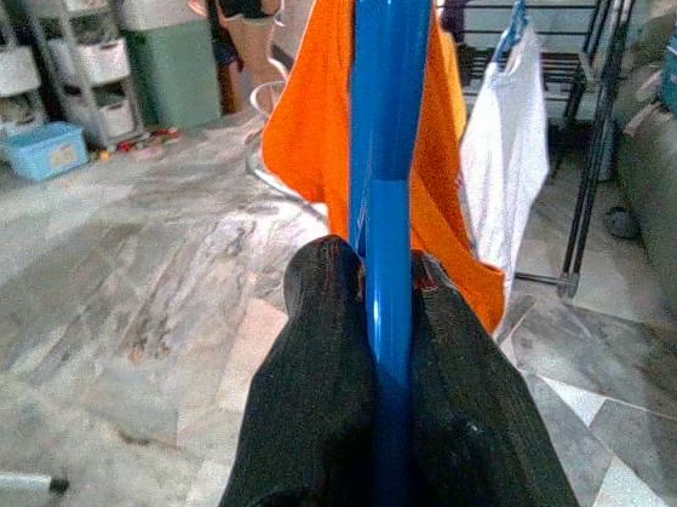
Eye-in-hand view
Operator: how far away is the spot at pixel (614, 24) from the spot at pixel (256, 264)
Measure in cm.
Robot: 114.5
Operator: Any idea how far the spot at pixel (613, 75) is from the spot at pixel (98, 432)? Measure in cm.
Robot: 144.1
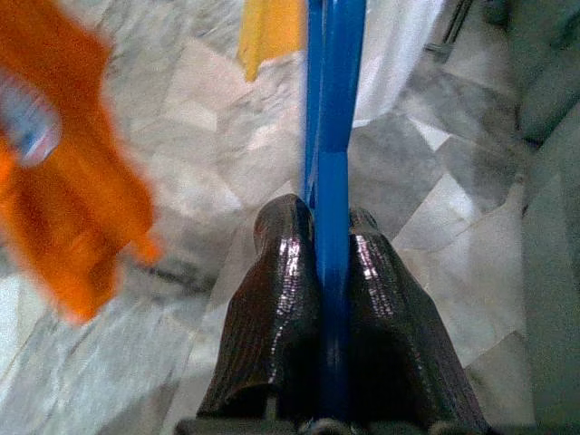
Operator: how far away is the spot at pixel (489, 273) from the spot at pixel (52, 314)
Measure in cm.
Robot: 98.1
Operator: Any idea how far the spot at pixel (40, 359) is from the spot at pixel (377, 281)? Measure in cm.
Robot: 84.9
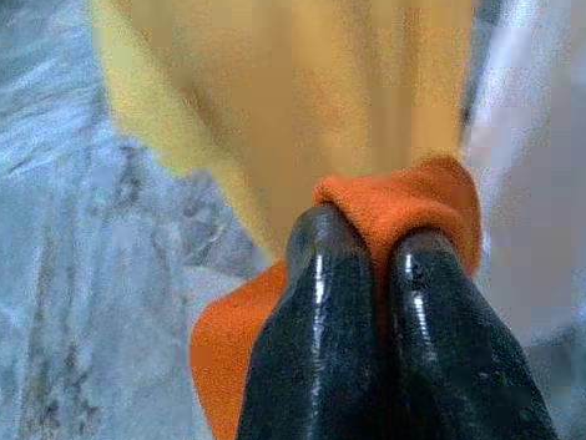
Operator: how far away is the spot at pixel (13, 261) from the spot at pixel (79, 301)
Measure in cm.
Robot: 22.3
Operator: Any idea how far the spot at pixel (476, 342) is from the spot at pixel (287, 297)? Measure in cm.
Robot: 2.5
